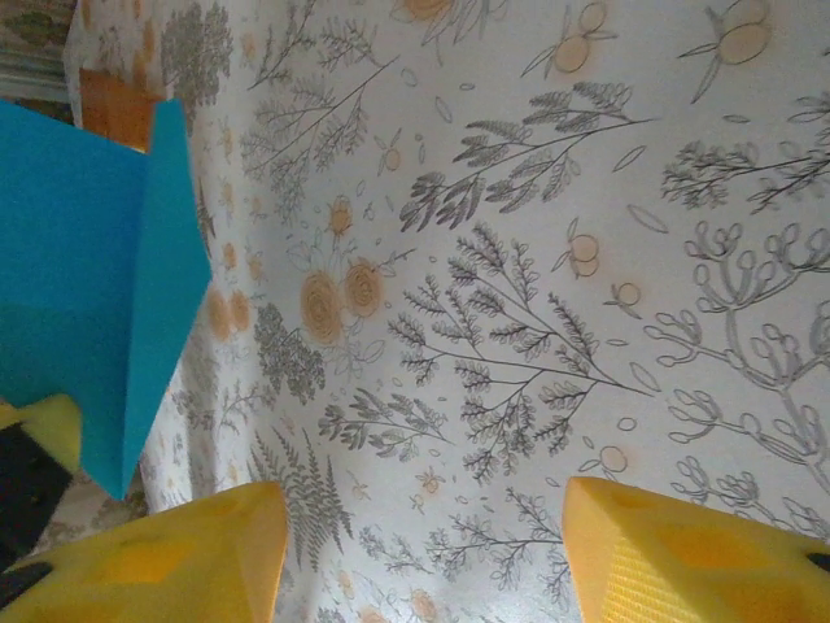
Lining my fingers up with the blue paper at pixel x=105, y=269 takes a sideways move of 5.8 inches to the left.
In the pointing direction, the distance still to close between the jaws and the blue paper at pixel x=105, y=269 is 6.1 inches.
